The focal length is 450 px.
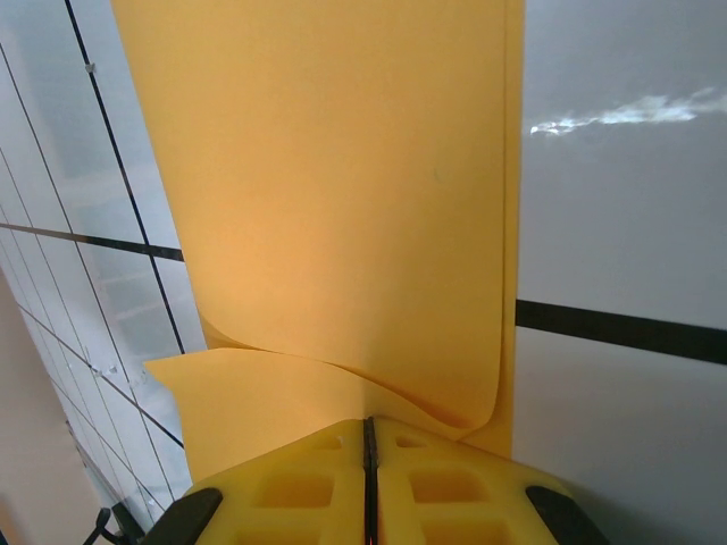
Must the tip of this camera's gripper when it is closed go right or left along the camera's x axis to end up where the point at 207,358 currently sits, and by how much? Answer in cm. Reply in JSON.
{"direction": "left", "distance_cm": 4.6}

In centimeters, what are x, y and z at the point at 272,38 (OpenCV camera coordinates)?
(-1.5, -4.0, 7.4)

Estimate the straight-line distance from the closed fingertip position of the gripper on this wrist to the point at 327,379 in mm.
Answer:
16

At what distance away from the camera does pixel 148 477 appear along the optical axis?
1.031 ft

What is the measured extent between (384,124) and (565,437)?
0.051m

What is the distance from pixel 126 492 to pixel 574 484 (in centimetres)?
48.3

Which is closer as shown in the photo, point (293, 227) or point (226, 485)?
point (226, 485)

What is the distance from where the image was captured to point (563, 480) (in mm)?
65

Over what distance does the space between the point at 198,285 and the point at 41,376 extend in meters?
0.619

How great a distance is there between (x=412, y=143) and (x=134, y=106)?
94 millimetres

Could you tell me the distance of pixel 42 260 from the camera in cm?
30.6

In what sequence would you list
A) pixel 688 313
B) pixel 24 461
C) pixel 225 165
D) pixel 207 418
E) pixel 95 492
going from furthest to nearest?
pixel 95 492 > pixel 24 461 > pixel 207 418 > pixel 225 165 > pixel 688 313

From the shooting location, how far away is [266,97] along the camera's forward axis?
3.13 inches

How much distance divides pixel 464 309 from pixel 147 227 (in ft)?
0.387

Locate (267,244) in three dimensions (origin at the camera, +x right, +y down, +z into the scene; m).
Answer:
(-0.020, -0.007, 0.095)

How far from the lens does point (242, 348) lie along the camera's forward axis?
4.65 inches

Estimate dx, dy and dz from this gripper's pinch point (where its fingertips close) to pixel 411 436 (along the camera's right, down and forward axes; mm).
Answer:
(7, -6, -13)

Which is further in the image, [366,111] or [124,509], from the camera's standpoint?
[124,509]

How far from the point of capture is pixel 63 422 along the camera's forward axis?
2.049ft

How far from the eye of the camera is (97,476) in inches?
22.71

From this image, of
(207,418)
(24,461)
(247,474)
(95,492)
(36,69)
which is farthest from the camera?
(95,492)

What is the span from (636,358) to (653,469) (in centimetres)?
1.5

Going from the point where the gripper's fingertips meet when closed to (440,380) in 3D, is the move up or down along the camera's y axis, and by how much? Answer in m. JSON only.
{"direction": "up", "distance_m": 0.017}

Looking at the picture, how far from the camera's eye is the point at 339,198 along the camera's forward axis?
2.99 inches

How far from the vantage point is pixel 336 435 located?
8.1 centimetres

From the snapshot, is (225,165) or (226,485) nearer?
(226,485)

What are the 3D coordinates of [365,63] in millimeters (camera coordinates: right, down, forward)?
(0, -30, 63)
